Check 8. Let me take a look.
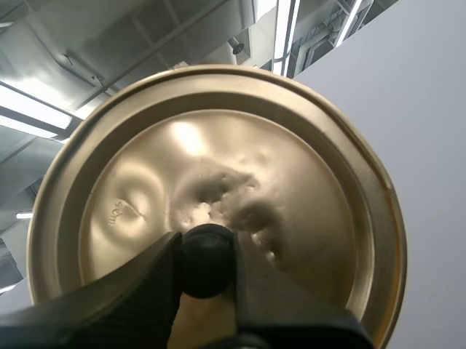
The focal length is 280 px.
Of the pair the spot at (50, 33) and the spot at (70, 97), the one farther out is the spot at (70, 97).
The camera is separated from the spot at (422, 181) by 0.3 m.
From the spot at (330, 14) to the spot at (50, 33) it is 2.4 m.
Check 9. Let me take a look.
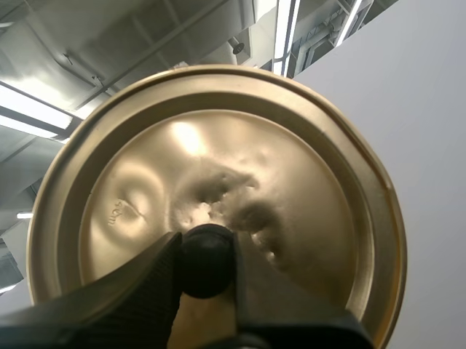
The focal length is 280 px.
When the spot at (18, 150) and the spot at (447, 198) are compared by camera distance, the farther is the spot at (18, 150).
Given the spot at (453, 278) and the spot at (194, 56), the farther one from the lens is the spot at (194, 56).
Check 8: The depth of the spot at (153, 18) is 1.6 m.
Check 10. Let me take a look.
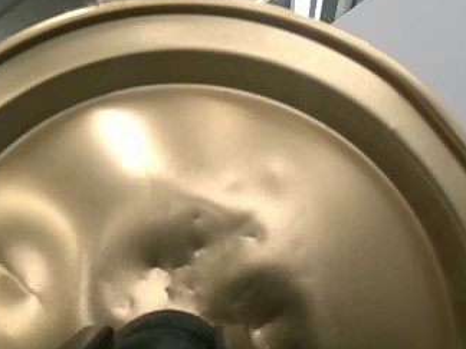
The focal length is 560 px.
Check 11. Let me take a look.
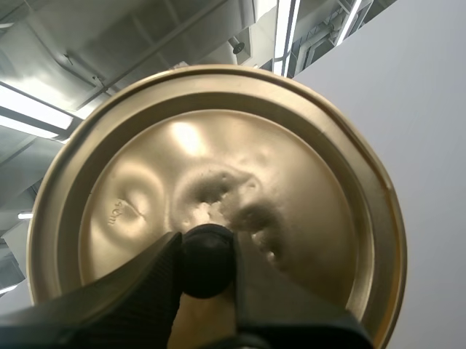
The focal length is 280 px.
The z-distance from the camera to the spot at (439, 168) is 0.3 m.
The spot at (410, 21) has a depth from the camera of 0.4 m.
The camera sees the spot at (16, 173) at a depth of 2.2 m.
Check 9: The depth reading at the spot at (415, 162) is 0.4 m.
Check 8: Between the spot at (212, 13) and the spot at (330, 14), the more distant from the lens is the spot at (330, 14).
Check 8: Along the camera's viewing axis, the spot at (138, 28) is 1.6 m out.
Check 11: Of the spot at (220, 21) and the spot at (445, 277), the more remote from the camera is the spot at (220, 21).
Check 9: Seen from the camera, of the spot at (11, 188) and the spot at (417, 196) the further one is the spot at (11, 188).
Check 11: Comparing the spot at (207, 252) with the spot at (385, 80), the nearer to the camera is the spot at (207, 252).
